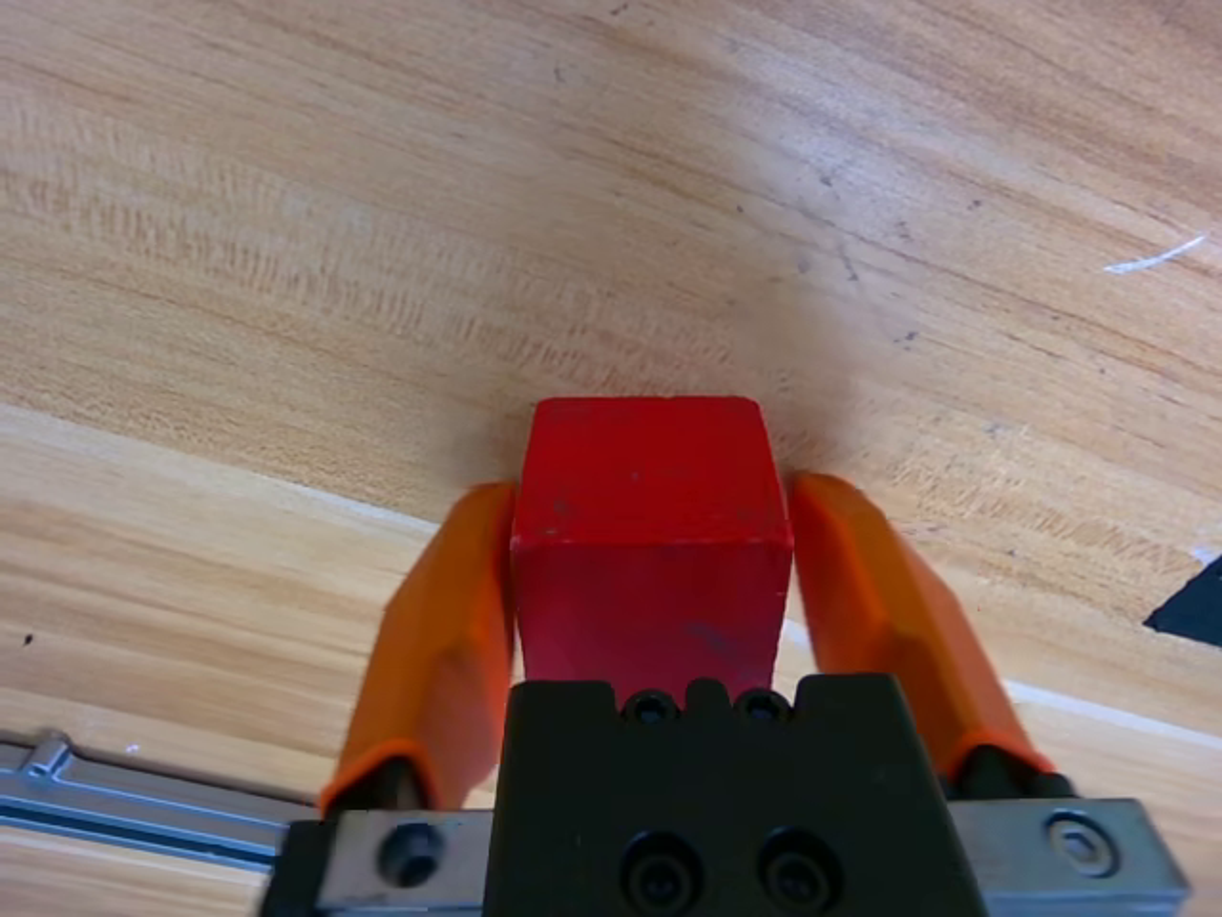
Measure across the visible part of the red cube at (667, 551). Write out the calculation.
Actual span ≈ 3.9 cm
Endpoints: (512, 551), (791, 551)
Apparent span = 791 - 512 = 279 px
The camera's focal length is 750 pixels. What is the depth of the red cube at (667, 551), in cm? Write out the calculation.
Distance = focal length × actual span / apparent span = 750 × 3.9 / 279 = 10.5 cm
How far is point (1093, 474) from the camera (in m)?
0.14
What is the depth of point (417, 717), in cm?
9.0
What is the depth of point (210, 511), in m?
0.15
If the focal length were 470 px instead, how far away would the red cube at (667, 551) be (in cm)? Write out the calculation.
Distance = focal length × actual span / apparent span = 470 × 3.9 / 279 = 6.6 cm
